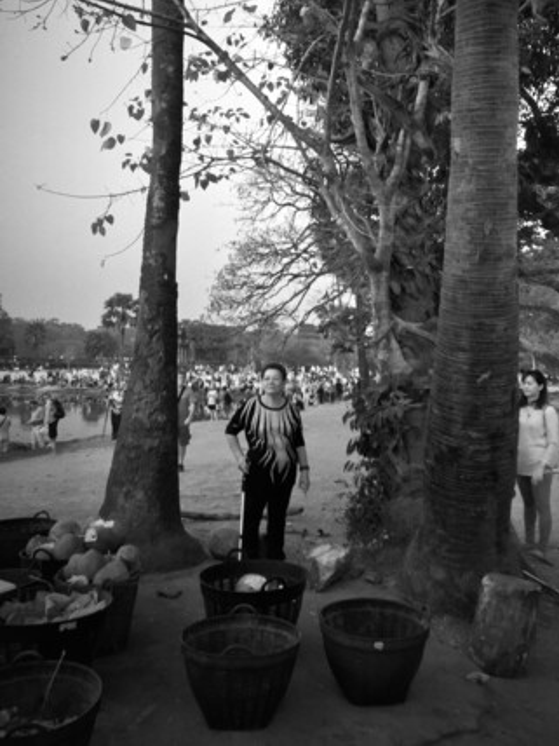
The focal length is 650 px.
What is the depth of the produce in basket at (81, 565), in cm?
404.3
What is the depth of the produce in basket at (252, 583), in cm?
420.3
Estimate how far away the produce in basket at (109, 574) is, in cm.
400.8
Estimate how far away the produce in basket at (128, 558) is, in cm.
430.7
